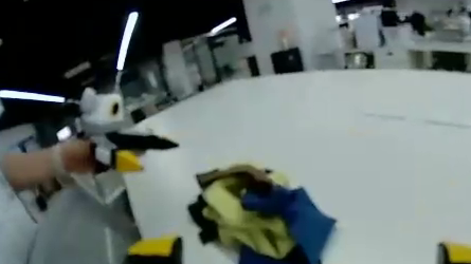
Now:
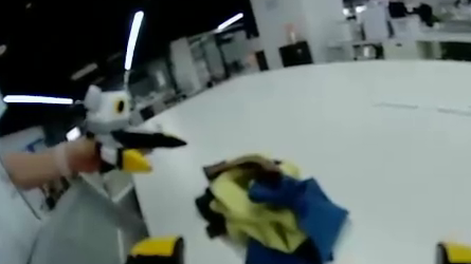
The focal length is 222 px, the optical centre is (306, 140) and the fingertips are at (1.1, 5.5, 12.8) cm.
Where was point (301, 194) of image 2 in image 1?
[291, 203]
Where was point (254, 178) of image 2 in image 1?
[246, 187]
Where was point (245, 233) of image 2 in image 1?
[237, 240]
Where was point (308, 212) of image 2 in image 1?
[297, 220]
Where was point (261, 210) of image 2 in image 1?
[253, 218]
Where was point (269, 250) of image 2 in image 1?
[260, 256]
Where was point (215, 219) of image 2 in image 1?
[207, 225]
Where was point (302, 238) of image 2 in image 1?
[291, 245]
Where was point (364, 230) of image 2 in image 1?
[352, 238]
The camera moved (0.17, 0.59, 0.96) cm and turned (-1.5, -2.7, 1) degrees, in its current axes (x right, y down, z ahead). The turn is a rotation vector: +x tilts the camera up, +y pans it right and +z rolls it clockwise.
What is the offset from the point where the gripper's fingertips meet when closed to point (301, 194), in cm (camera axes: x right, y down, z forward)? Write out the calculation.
Same point in image 1: (291, 203)
Lens distortion: small
Without the rotation = (291, 203) rotated by (1.5, 2.7, -1) degrees = (303, 197)
Parallax in y = 197 - 194 = 3 px, too small to triangulate
Depth by eye ~ 22.9 cm
Right of the camera = (x - centre x) * depth / focal length = (301 - 306) * 22.9 / 222 = -0.5 cm
Down from the camera = (y - centre y) * depth / focal length = (194 - 140) * 22.9 / 222 = 5.6 cm
Offset = (right, down, depth) - fingertips = (-0.5, 5.6, 22.9) - (1.1, 5.5, 12.8) = (-1.6, 0.1, 10.1) cm
Between the fingers? no
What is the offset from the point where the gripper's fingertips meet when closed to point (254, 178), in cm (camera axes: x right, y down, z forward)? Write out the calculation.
Same point in image 1: (246, 187)
Lens distortion: small
Without the rotation = (246, 187) rotated by (1.5, 2.7, -1) degrees = (258, 181)
Parallax in x = 258 - 254 = 4 px, too small to triangulate
Depth by eye ~ 24.6 cm
Right of the camera ~ -5.9 cm
Down from the camera ~ 4.4 cm
Offset = (right, down, depth) - fingertips = (-5.9, 4.4, 24.6) - (1.1, 5.5, 12.8) = (-7.0, -1.1, 11.8) cm
Between the fingers? no
